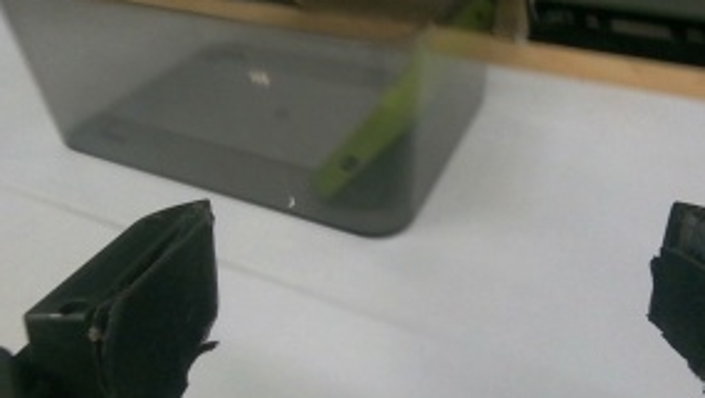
| pixel (624, 297) distance from viewpoint | 22.2 centimetres. |
| pixel (48, 357) distance from viewpoint | 6.3 centimetres. |
| pixel (624, 30) distance from viewpoint | 167.3 centimetres. |
| pixel (100, 273) distance from viewpoint | 7.0 centimetres. |
